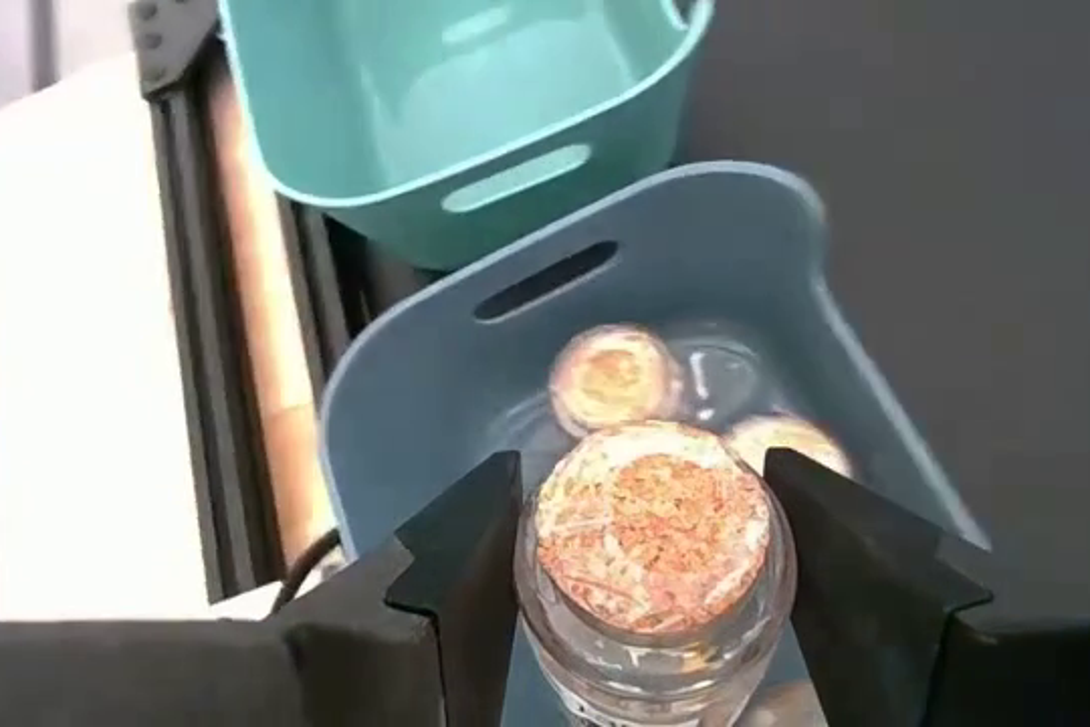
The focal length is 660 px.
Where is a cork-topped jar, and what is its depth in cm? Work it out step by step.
Position in the image: (655, 568)
Opposite edges: (515, 574), (794, 574)
Span in the image = 794 - 515 = 279 px
Real span ≈ 3.7 cm
Depth = focal length · real span / span in the image = 660 · 3.7 / 279 = 8.8 cm
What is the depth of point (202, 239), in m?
0.279
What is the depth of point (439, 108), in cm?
29.0
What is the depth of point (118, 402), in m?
0.289
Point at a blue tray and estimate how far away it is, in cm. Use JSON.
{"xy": [699, 249], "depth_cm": 19.6}
